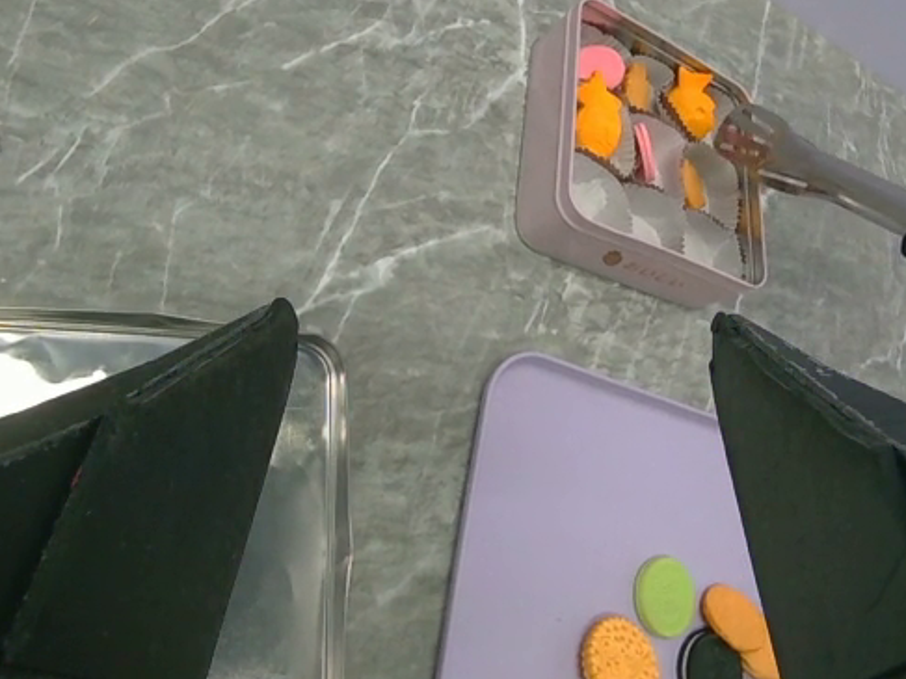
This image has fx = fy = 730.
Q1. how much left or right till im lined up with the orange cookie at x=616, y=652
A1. right: 5.4 cm

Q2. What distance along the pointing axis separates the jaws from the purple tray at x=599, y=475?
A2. around 9.2 cm

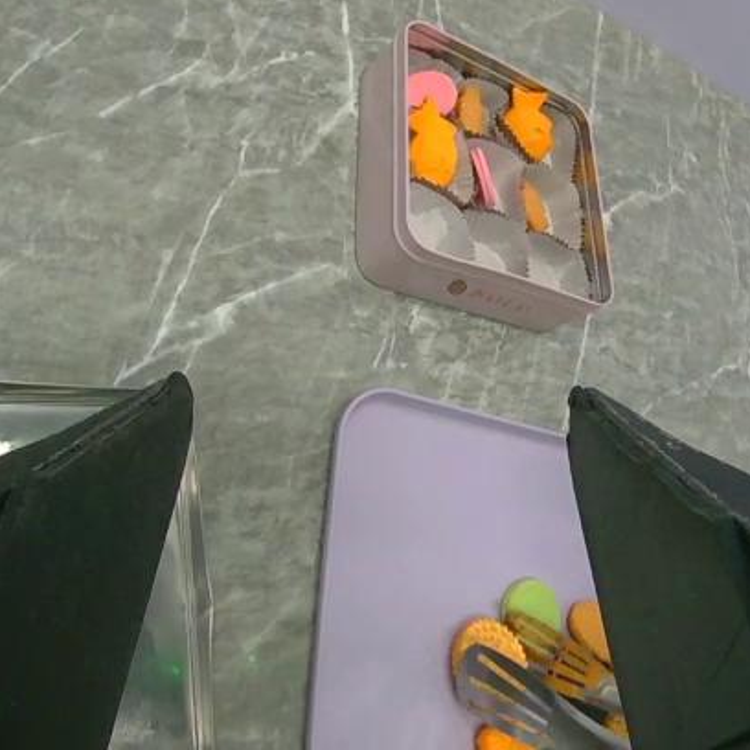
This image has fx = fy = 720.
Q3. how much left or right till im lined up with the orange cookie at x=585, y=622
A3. right: 12.0 cm

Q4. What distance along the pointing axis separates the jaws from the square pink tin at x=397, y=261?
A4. around 22.6 cm

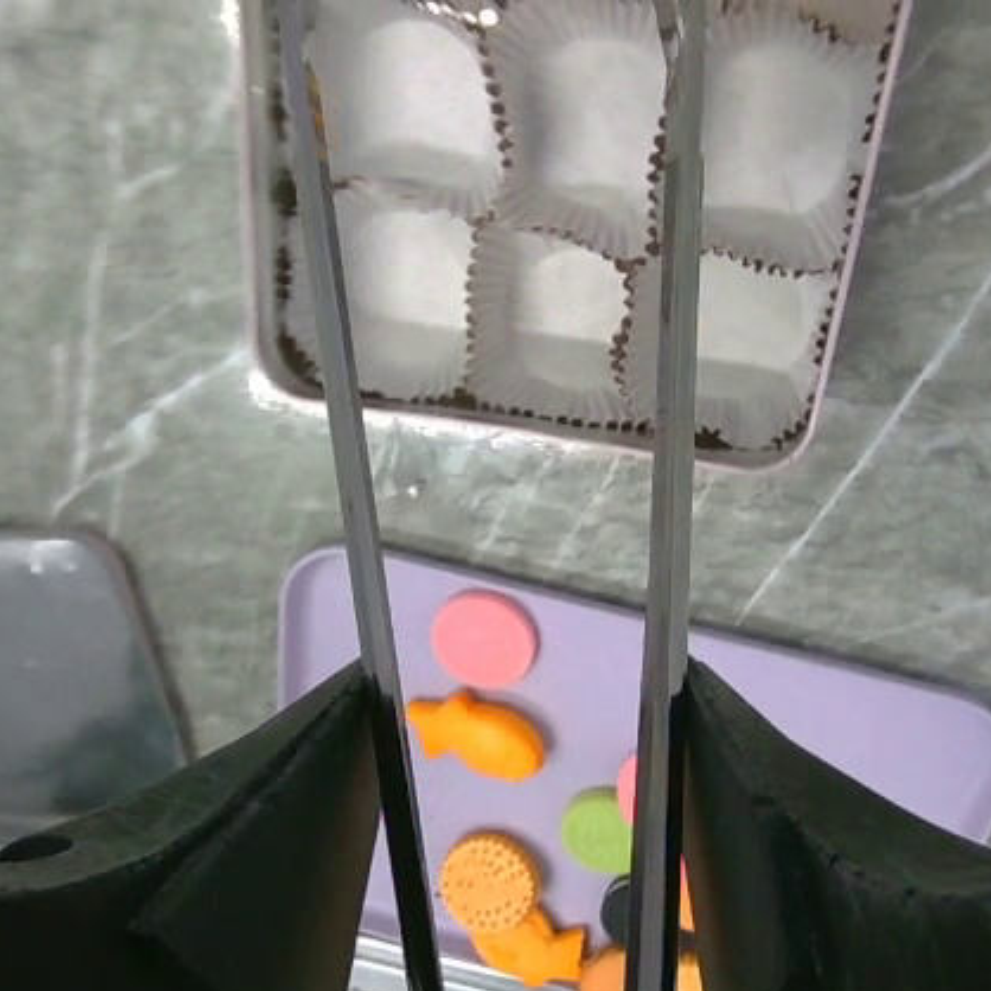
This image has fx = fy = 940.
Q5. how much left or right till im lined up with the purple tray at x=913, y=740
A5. right: 14.6 cm

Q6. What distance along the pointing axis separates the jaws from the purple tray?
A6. around 10.5 cm

